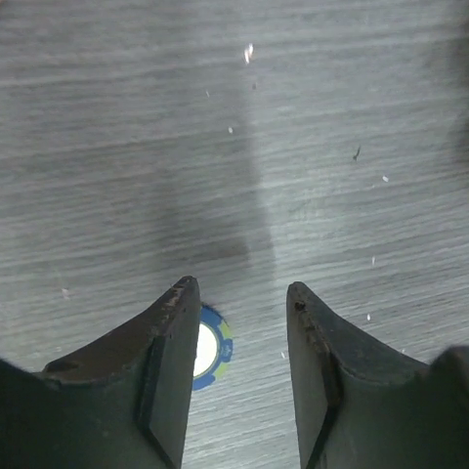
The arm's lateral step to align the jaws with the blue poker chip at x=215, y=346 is 1.1 cm to the left.
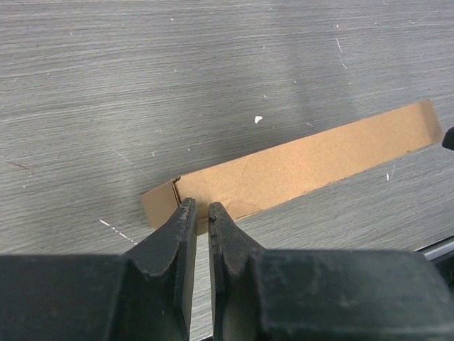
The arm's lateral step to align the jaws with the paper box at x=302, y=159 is 5.8 cm to the right.
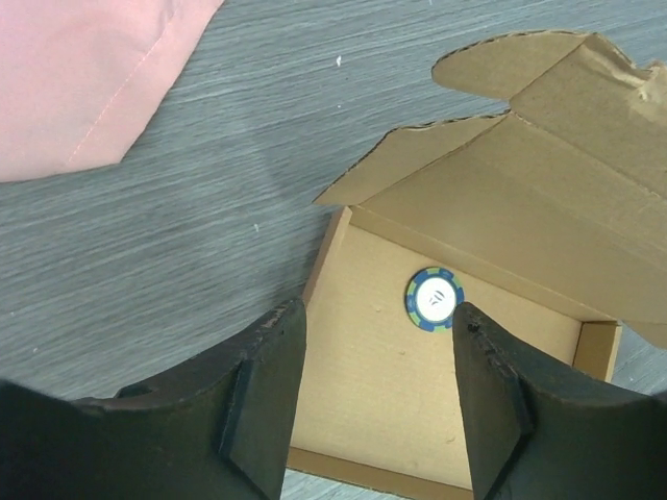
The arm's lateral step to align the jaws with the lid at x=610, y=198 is 7.1 cm to the right.
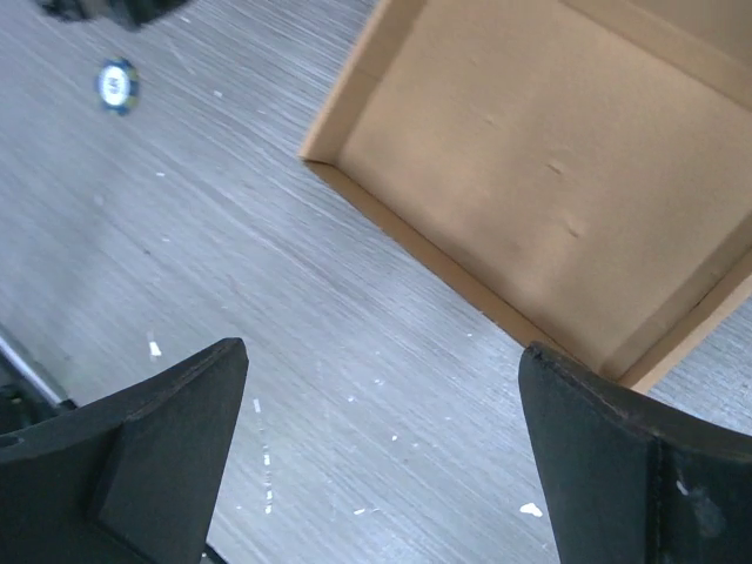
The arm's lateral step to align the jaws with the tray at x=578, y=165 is 9.3 cm to the right.
